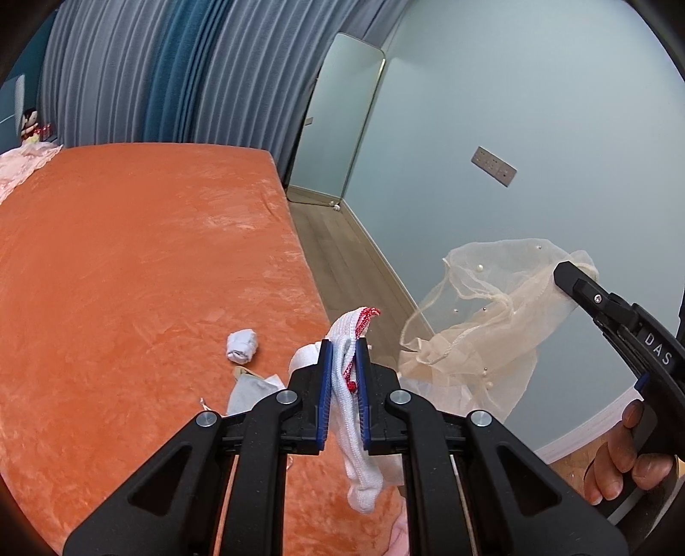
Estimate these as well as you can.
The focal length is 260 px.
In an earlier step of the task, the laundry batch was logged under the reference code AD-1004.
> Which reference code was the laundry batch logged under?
AD-1004
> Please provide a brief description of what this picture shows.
The picture shows a bedroom with an orange-covered bed, curtains, a tall mirror and a pale blue wall, with black gripper tools handling fabric items in the foreground.
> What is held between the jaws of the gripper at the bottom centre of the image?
The gripper is holding a white knitted fabric item with a red edge.
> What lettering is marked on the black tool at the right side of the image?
The letters "DAS" are marked on it.
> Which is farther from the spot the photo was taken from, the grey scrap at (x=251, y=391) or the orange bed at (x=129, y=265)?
orange bed
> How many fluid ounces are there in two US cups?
16 US fluid ounces
